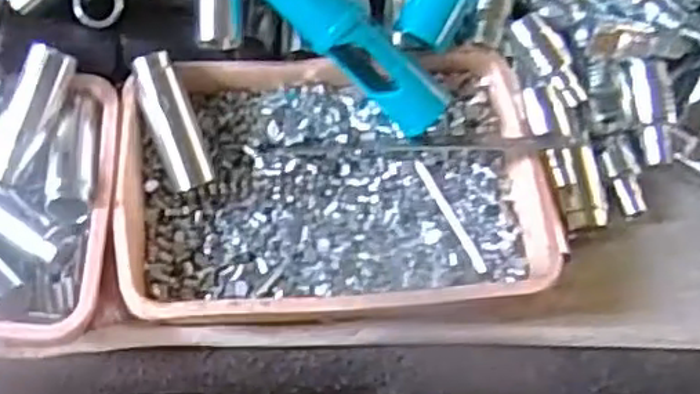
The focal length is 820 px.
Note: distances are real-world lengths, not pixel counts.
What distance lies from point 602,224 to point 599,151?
4.3 centimetres

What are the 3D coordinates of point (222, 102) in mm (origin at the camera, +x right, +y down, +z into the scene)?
(-68, -50, 430)

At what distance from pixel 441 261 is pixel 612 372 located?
0.317 feet

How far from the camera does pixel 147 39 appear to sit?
41.6 centimetres

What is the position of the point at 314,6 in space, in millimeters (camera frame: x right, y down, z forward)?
(-18, -93, 398)

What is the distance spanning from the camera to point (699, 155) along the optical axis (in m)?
0.459

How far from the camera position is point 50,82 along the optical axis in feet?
1.269

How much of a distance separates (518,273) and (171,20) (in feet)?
0.703

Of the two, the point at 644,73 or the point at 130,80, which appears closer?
the point at 130,80

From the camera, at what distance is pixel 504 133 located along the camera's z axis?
1.427 ft

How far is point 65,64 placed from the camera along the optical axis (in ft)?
1.273

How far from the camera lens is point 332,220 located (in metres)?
0.412

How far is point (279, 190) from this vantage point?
41.8 centimetres

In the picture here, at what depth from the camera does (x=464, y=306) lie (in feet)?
1.318

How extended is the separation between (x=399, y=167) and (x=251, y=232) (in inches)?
3.27

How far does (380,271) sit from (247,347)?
0.073 meters

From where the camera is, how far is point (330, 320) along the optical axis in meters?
0.394

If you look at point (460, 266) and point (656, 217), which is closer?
point (460, 266)

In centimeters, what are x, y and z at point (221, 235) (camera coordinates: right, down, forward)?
(-6.4, 1.9, 40.5)

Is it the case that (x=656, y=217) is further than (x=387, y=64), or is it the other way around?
(x=656, y=217)

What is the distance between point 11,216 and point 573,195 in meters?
0.278
